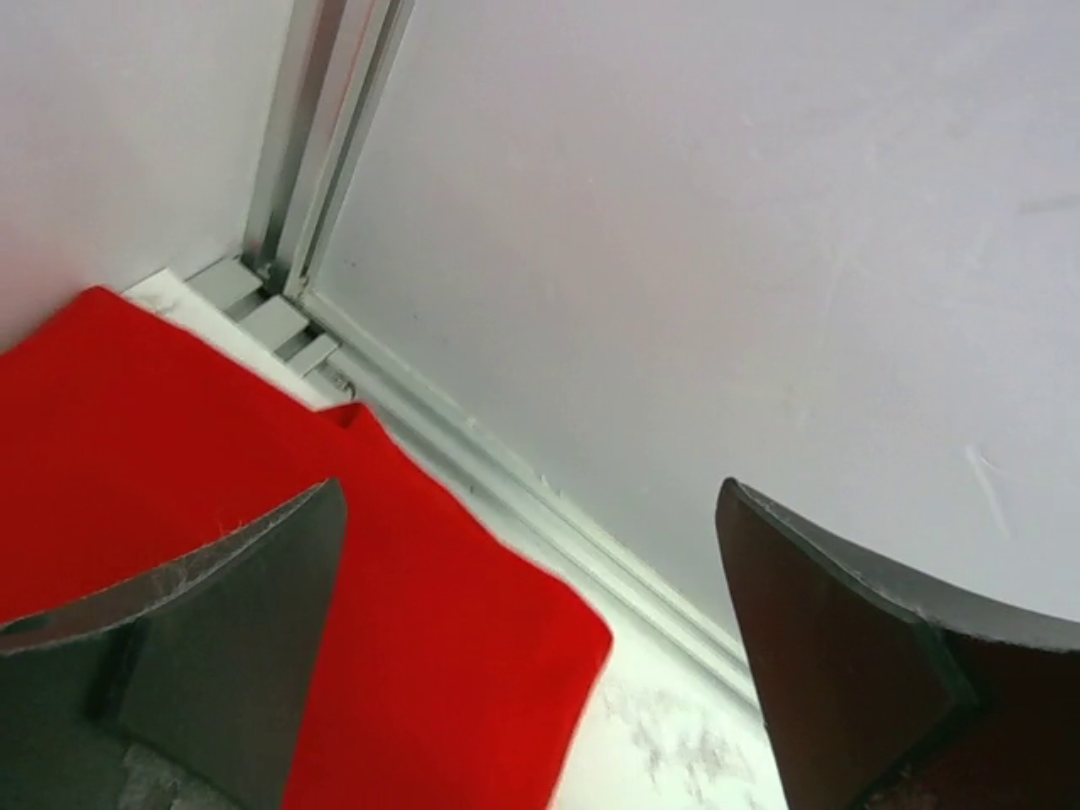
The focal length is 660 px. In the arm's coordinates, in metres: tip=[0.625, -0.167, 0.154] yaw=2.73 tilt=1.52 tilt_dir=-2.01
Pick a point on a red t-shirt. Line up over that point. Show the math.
Red t-shirt: pixel (414, 591)
Where the gripper would land: (373, 651)
Offset right in the picture: about 0.012 m
Offset up in the picture: about 0.025 m
Picture right, in the arm's axes = (cos(yaw), sin(yaw)) = (cos(2.73), sin(2.73)) = (-0.916, 0.400)
Picture up, in the arm's axes = (-sin(yaw), cos(yaw)) = (-0.400, -0.916)
Move = offset right * picture right + offset up * picture up = 0.012 * (-0.916, 0.400) + 0.025 * (-0.400, -0.916) = (-0.021, -0.018) m
Goal = tip + move = (0.625, -0.167) + (-0.021, -0.018) = (0.604, -0.185) m
Distance to move = sqrt((-0.021)^2 + (-0.018)^2) = 0.028 m
Lined up to begin with (within 0.02 m)? 0.028 >= 0.02, so no
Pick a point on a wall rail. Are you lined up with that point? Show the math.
Wall rail: pixel (507, 481)
Where the gripper would land: (373, 651)
Offset right in the picture: about 0.059 m
Offset up in the picture: about 0.097 m
Picture right, in the arm's axes = (cos(yaw), sin(yaw)) = (cos(2.73), sin(2.73)) = (-0.916, 0.400)
Picture up, in the arm's axes = (-sin(yaw), cos(yaw)) = (-0.400, -0.916)
Move = offset right * picture right + offset up * picture up = 0.059 * (-0.916, 0.400) + 0.097 * (-0.400, -0.916) = (-0.093, -0.065) m
Goal = tip + move = (0.625, -0.167) + (-0.093, -0.065) = (0.532, -0.232) m
Distance to move = sqrt((-0.093)^2 + (-0.065)^2) = 0.113 m
Lined up (within 0.02 m)? 0.113 >= 0.02, so no
